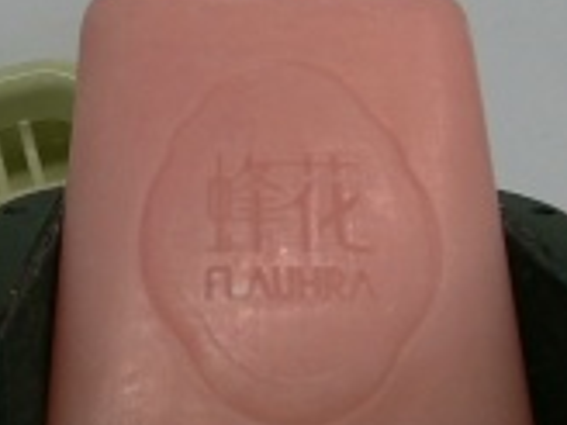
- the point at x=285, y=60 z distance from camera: 0.089 metres.
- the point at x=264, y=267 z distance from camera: 0.080 metres.
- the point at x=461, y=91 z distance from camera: 0.092 metres.
